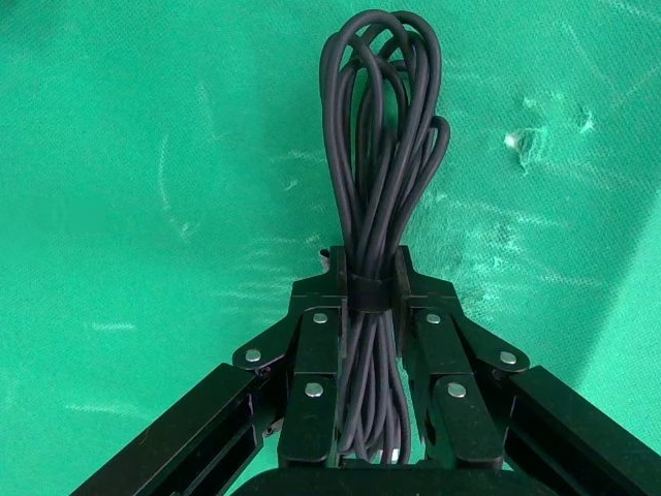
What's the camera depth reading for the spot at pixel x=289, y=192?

17.2 centimeters

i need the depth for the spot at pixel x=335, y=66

14.0 centimeters

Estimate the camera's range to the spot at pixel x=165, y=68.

16.7 centimeters

